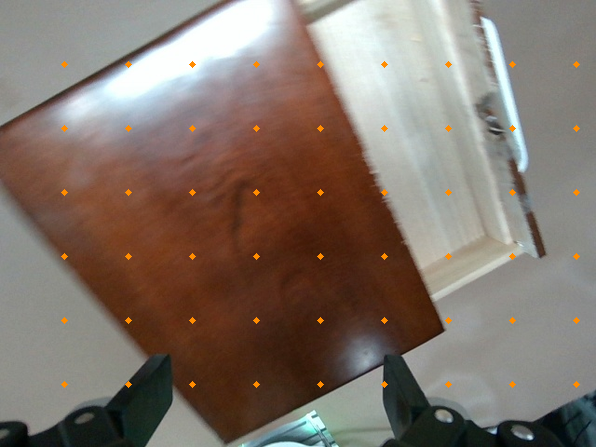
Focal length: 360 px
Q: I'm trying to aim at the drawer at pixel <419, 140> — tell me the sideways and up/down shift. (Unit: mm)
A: Right: 138 mm and up: 136 mm
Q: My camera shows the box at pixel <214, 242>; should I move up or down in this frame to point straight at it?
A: Up
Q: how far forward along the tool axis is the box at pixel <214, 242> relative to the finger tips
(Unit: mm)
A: 137 mm
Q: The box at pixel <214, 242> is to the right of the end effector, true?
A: No
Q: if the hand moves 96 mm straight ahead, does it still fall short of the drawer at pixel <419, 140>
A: Yes
